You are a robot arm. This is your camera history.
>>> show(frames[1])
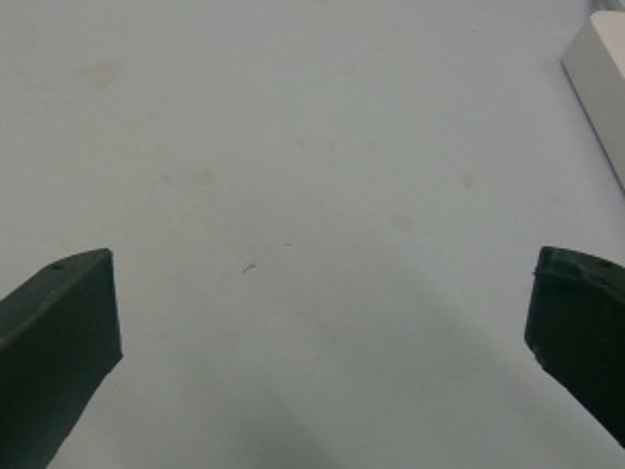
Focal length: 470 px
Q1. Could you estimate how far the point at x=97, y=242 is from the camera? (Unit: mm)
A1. Approximately 182 millimeters.

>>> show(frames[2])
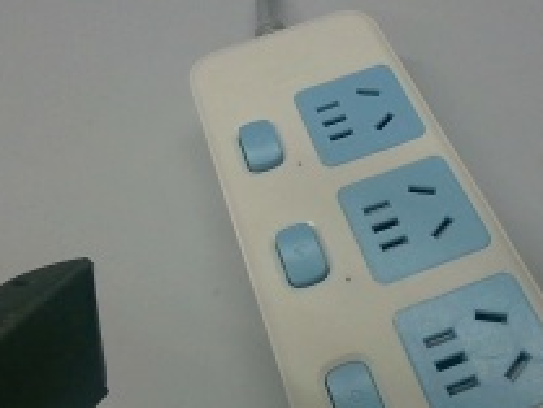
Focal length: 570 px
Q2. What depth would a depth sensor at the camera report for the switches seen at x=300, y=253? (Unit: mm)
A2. Approximately 156 millimeters.

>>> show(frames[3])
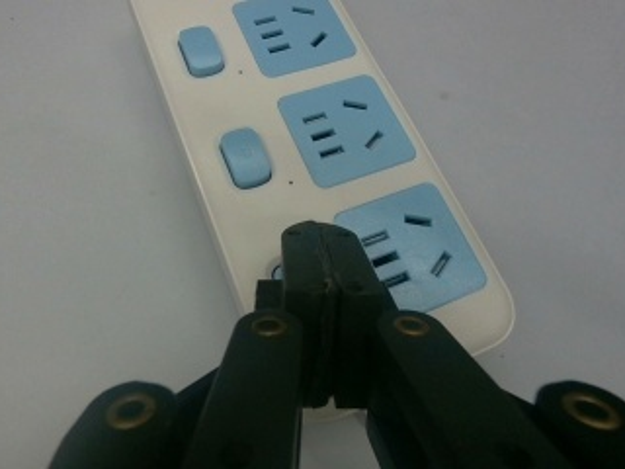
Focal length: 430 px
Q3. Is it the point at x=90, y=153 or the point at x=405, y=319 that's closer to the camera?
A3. The point at x=405, y=319.

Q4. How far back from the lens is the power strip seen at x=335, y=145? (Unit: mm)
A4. Approximately 130 millimeters.

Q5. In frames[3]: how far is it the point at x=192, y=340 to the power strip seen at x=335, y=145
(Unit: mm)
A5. Approximately 75 millimeters.

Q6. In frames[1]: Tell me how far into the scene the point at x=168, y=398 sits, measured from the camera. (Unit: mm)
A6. Approximately 153 millimeters.

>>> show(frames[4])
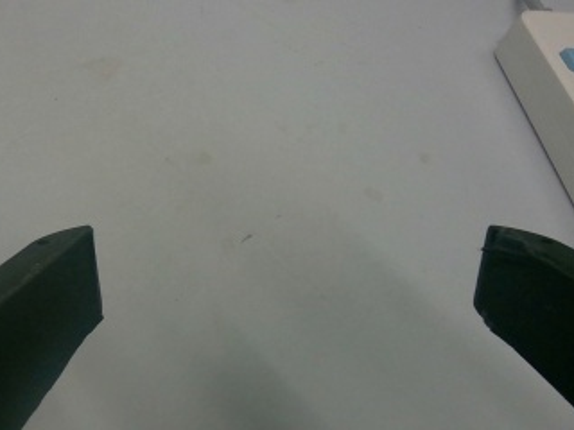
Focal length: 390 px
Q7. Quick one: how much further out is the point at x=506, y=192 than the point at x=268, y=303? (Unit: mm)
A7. Approximately 55 millimeters.

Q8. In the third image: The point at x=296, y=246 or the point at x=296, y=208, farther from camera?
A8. The point at x=296, y=208.

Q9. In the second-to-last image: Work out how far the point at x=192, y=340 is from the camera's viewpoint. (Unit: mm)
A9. Approximately 130 millimeters.

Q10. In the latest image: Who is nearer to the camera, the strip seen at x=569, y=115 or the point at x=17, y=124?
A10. The point at x=17, y=124.

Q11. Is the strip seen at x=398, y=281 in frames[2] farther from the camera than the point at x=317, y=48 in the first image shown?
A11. No.

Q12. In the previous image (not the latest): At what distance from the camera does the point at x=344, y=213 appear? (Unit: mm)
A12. Approximately 122 millimeters.

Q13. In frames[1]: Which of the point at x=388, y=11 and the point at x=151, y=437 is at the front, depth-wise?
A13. The point at x=151, y=437.

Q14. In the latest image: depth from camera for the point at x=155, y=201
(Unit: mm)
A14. Approximately 181 millimeters.

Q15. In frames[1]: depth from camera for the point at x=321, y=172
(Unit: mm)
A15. Approximately 216 millimeters.

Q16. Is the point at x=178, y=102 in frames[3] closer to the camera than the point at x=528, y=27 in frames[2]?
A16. Yes.

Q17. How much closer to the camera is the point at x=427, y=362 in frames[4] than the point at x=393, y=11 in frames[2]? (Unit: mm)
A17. 87 millimeters.

